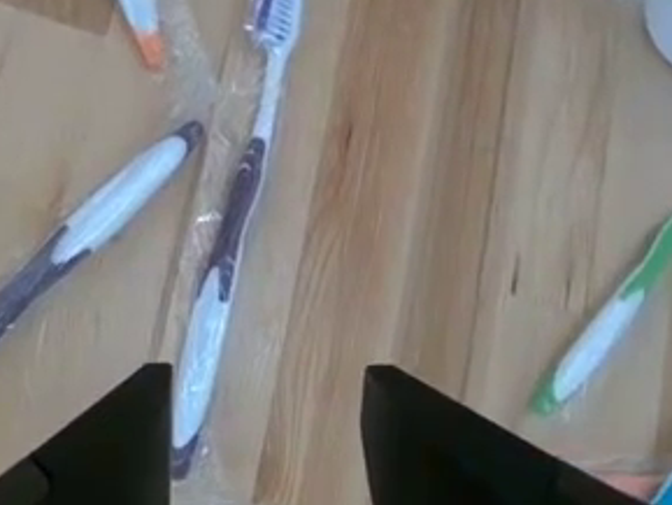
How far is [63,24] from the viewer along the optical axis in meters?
0.247

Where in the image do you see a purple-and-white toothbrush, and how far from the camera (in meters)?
(233, 229), 0.264 meters

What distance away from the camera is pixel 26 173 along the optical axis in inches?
9.23

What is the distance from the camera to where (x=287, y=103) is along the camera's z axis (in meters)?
0.283

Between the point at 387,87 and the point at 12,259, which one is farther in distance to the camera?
the point at 387,87

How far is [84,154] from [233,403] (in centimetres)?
9.9

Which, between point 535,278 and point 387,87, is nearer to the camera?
point 387,87

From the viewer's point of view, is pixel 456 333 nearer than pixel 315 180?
No

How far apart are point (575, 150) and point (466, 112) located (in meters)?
0.055

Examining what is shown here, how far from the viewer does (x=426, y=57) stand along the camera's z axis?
0.314 meters

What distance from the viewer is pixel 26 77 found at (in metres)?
0.238

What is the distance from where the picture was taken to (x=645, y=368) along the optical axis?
1.134 ft

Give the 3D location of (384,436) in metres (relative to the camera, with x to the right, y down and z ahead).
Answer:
(0.006, 0.023, 0.097)

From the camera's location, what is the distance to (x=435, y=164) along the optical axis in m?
0.310

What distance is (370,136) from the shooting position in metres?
0.298

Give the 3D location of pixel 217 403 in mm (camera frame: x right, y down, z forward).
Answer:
(-41, 52, 255)

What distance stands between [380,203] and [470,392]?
8.1 cm

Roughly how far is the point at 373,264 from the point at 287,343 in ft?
0.152
